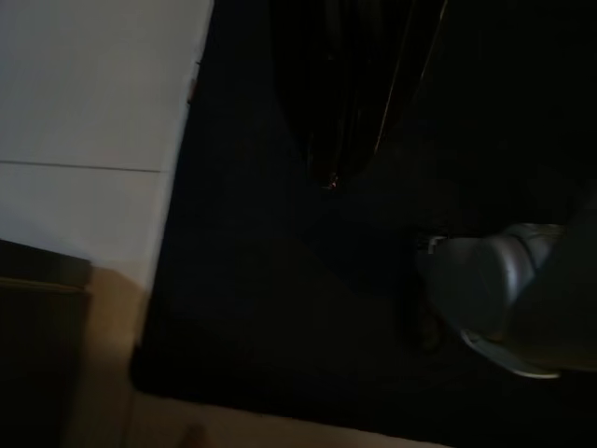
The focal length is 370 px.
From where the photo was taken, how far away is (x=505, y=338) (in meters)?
0.220

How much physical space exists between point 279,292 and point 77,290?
0.950 ft

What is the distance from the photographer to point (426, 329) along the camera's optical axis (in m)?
0.508

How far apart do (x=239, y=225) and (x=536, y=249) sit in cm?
40.6

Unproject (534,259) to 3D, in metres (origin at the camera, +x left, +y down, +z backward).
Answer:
(-0.137, 0.016, -0.213)

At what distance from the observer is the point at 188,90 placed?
58.7 cm

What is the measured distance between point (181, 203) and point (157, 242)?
6.8 centimetres

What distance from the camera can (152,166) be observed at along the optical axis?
22.42 inches

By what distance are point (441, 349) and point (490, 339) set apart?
11.48 inches

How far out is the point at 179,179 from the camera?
1.885ft

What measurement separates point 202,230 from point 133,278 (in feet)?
0.413

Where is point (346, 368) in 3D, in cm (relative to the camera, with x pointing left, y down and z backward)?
(-6.6, 19.2, -51.6)

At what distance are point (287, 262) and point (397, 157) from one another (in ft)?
0.749

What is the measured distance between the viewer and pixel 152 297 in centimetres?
54.9

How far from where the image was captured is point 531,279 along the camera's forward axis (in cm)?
20.7

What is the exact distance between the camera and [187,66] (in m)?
0.581

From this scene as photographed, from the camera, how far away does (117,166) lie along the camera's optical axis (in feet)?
1.911

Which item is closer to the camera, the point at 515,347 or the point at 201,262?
the point at 515,347

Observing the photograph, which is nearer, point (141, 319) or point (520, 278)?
point (520, 278)

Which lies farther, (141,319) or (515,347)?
(141,319)

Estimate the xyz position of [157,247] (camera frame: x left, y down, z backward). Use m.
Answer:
(0.215, 0.026, -0.557)
